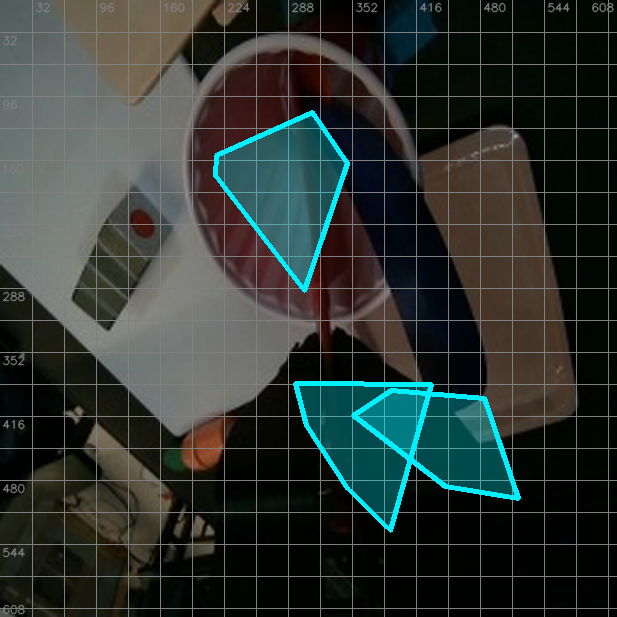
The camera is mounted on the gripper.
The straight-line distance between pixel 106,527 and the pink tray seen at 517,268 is 248 cm.
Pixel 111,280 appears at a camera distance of 31 cm.
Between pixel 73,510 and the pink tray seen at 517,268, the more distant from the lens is pixel 73,510.
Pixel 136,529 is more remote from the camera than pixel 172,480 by 152 cm.
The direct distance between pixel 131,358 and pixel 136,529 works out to 203 cm.
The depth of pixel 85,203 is 32 cm.
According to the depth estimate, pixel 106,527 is 215 cm from the camera.
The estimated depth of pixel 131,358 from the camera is 42 cm.
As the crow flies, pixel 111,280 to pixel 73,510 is 231 cm.
